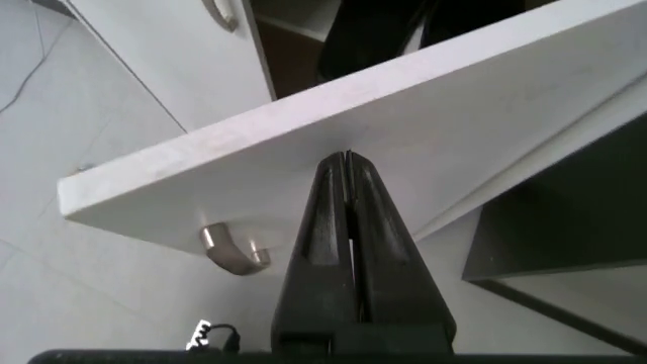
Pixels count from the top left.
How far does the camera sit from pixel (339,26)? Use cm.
It's about 36.9 centimetres away.
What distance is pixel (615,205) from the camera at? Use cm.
Its depth is about 45.4 centimetres.
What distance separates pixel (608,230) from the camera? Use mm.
Close to 449 millimetres.
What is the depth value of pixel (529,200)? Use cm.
I'd estimate 69.7 centimetres.
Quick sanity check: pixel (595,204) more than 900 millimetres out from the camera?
no
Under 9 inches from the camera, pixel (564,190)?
no
